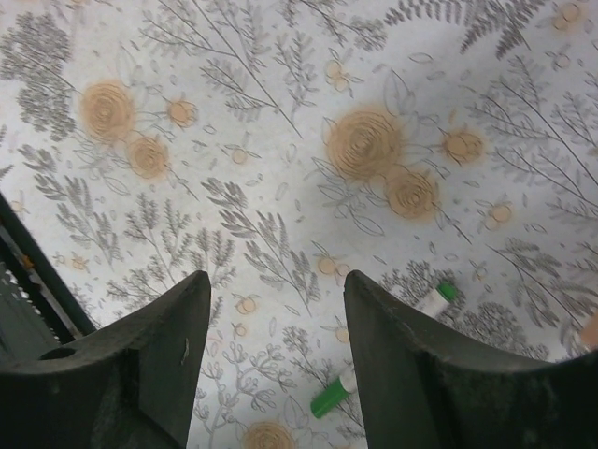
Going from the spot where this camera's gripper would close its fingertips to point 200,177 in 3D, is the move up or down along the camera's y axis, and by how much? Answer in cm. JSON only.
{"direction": "up", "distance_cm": 5.1}

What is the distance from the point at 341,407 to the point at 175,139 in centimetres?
21.2

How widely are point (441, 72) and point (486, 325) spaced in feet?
0.502

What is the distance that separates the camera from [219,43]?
24.8 cm

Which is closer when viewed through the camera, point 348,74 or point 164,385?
point 164,385

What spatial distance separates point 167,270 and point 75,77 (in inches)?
5.74

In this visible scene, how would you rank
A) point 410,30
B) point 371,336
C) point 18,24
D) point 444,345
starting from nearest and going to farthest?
point 444,345
point 371,336
point 410,30
point 18,24

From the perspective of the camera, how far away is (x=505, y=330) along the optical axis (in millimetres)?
250

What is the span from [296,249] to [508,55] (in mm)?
163

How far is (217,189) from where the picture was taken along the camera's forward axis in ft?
0.865

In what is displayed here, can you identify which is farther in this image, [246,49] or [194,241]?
[194,241]

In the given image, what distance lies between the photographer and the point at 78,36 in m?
0.261

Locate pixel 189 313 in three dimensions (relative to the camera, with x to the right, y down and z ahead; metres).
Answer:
(-0.032, 0.026, 0.114)

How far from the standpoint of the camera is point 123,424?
0.219 ft

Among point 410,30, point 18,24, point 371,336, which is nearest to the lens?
point 371,336

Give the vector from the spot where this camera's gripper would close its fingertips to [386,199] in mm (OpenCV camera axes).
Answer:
(61, -35, 100)

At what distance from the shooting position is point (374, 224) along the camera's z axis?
252 mm

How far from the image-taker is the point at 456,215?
0.244 m

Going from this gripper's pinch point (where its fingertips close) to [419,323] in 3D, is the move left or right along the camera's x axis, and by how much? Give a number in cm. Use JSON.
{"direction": "right", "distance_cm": 3.6}

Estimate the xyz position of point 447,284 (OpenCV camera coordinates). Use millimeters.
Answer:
(90, 37, 250)

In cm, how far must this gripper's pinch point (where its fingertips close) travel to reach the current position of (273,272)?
11.9

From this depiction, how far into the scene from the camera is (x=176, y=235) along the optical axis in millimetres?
273

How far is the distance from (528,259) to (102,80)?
291mm

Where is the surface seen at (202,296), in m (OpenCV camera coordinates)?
(-0.033, 0.024, 0.134)

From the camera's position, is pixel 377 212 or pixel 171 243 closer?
pixel 377 212

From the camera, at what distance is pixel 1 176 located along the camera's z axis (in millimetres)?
287

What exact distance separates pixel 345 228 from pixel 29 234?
0.775ft
